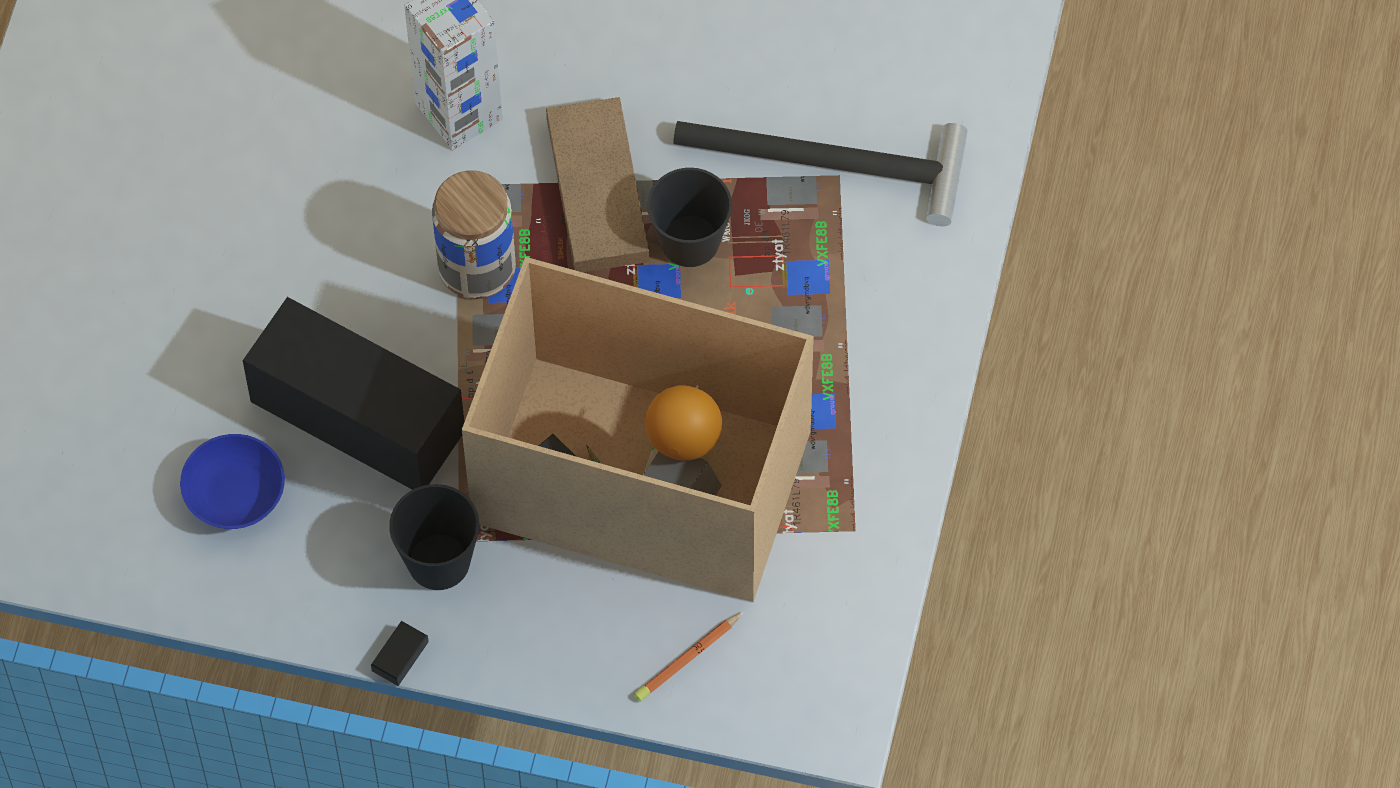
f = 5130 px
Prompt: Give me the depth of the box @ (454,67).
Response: Approx. 5.27 m.

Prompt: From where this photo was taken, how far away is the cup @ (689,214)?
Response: Approx. 5.38 m.

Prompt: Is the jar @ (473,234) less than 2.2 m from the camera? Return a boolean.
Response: False

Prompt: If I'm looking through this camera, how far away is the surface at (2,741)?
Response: Approx. 5.01 m.

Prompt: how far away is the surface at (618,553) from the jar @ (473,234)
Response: Approx. 0.36 m.

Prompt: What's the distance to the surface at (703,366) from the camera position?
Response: Approx. 5.20 m.

